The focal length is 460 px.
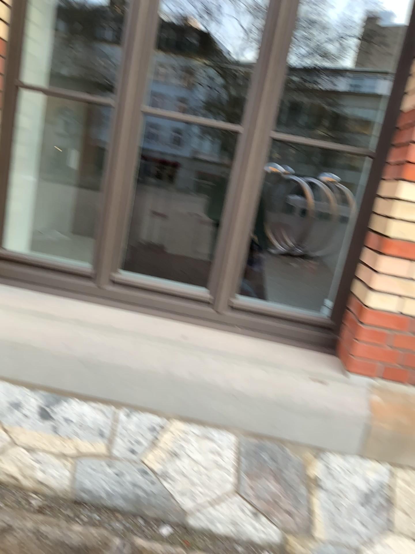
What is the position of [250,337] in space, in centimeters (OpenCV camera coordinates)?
(20, 30, 207)

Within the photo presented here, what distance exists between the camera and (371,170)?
6.49 ft

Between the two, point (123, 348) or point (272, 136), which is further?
point (272, 136)

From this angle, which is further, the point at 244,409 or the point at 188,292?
the point at 188,292

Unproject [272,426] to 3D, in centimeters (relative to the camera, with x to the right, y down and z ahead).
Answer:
(27, 63, 187)

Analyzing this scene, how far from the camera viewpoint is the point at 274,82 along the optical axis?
1.94m

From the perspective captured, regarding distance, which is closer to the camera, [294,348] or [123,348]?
[123,348]

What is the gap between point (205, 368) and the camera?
6.21 ft

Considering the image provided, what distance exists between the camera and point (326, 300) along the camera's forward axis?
2305 millimetres

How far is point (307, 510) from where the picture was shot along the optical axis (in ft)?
6.40

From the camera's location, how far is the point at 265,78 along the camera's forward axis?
1.93 metres

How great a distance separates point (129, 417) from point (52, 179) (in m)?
3.19

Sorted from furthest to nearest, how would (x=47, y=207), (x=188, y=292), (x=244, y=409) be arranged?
(x=47, y=207)
(x=188, y=292)
(x=244, y=409)

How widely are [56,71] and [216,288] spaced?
9.94 ft

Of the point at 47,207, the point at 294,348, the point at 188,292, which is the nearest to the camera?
the point at 294,348

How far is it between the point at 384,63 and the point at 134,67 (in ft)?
3.49

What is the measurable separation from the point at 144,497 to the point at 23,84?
75.9 inches

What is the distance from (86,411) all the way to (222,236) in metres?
0.96

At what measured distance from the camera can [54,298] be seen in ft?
6.81

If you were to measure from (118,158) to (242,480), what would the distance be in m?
1.49

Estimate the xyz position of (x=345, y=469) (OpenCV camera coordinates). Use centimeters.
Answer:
(57, 82, 189)

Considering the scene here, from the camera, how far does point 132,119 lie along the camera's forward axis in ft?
6.56

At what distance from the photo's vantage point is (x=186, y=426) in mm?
1918
